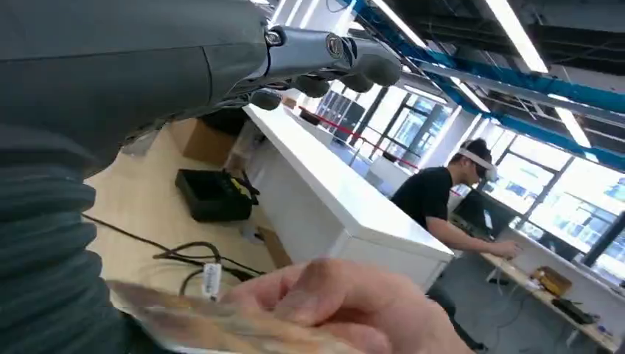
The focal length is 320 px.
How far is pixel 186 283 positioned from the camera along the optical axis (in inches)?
16.33

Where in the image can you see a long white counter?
(332,199)

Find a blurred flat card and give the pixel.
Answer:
(214,327)

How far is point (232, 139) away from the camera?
2.473 ft
